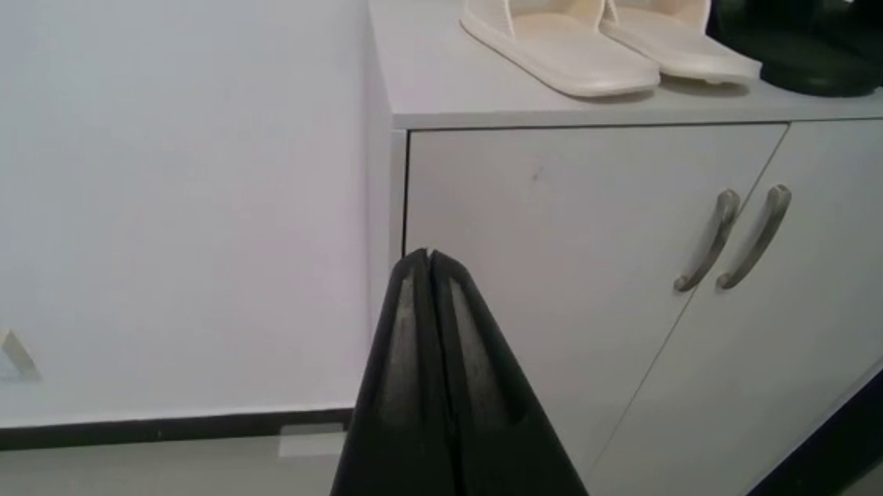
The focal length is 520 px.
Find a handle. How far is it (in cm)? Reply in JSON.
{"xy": [778, 197], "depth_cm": 38.2}
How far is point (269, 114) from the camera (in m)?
0.615
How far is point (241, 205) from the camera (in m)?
0.691
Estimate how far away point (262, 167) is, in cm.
65.8
